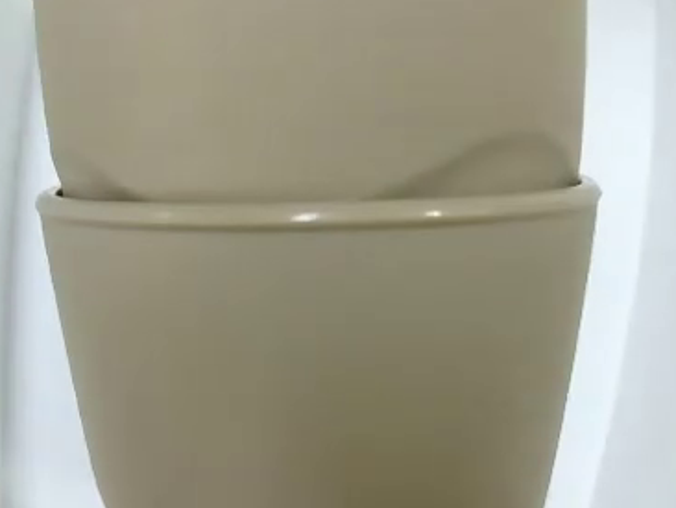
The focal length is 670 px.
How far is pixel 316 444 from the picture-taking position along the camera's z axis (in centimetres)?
7.1

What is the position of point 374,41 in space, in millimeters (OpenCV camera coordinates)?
(4, -20, 61)

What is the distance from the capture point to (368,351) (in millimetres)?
67

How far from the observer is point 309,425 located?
0.070 meters

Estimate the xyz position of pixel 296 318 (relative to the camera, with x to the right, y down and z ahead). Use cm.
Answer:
(-0.4, 0.6, 6.5)

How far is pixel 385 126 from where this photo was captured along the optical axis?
0.207ft

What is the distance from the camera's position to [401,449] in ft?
0.238

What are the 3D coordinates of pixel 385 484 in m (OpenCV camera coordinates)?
(0.006, 0.026, 0.074)

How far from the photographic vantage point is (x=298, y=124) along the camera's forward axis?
62 millimetres

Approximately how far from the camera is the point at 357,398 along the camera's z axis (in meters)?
0.069

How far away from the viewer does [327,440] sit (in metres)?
0.071

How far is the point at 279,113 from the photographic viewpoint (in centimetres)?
6.2
